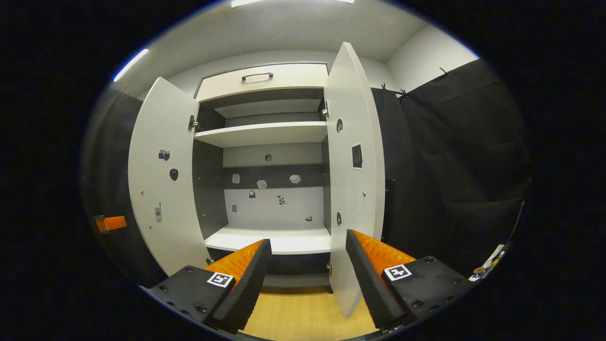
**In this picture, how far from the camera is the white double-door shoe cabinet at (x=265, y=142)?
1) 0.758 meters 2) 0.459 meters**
2) 0.459 meters

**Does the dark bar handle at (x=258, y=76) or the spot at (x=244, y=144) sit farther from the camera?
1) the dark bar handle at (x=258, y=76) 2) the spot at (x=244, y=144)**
2) the spot at (x=244, y=144)

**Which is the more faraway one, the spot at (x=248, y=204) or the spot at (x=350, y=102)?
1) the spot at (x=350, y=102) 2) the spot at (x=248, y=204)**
2) the spot at (x=248, y=204)

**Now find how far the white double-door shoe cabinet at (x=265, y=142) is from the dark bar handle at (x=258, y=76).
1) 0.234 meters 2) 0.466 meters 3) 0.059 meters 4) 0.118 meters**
1) 0.234 meters

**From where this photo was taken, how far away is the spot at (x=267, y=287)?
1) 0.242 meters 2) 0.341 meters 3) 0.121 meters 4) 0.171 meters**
2) 0.341 meters

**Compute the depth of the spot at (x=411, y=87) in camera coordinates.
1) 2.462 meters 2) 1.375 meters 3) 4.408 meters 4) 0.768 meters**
4) 0.768 meters

